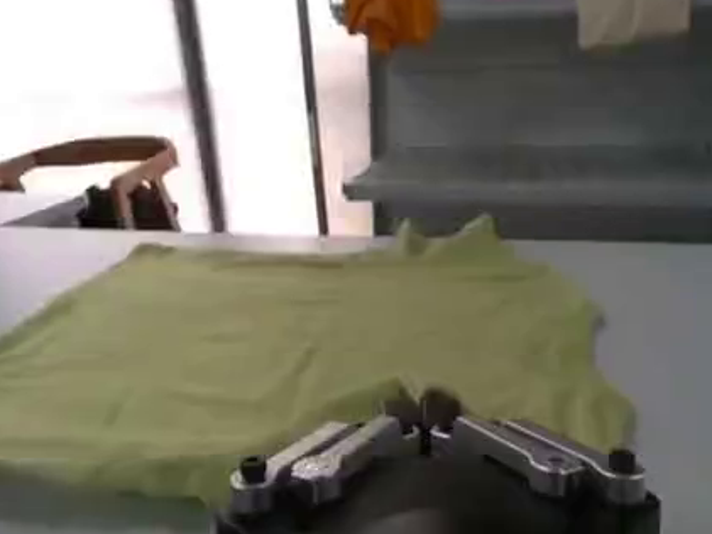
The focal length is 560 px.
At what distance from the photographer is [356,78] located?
1752 millimetres

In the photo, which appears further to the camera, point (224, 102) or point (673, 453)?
point (224, 102)

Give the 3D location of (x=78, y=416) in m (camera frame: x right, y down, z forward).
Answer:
(-0.187, 0.101, 0.391)

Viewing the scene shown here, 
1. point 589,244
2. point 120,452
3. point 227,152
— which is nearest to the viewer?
point 120,452

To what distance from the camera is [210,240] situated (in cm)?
74.9

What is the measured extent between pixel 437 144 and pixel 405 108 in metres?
0.13

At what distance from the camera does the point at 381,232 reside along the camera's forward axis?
5.477ft

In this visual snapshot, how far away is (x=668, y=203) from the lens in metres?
1.07

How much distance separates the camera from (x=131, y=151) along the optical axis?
81.40 inches

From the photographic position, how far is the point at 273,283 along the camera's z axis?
23.17 inches

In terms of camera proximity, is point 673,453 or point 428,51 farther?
point 428,51

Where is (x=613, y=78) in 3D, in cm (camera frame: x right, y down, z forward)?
(63.9, -46.8, 135.4)

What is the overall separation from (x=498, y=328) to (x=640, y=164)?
0.98 m

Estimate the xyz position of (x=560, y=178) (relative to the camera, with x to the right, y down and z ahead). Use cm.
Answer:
(44.0, -19.0, 117.8)

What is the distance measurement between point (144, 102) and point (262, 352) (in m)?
1.89

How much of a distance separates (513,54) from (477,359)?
1.20 meters

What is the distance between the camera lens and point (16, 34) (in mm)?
2153

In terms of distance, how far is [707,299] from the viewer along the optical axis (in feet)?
1.54

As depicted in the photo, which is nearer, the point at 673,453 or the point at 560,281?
the point at 673,453

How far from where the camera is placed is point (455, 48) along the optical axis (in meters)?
1.44

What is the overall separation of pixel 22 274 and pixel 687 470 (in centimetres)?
69.2

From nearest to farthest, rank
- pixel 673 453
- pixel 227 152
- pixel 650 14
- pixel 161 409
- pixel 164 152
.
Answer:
pixel 673 453, pixel 161 409, pixel 650 14, pixel 164 152, pixel 227 152

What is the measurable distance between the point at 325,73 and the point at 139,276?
1306 millimetres
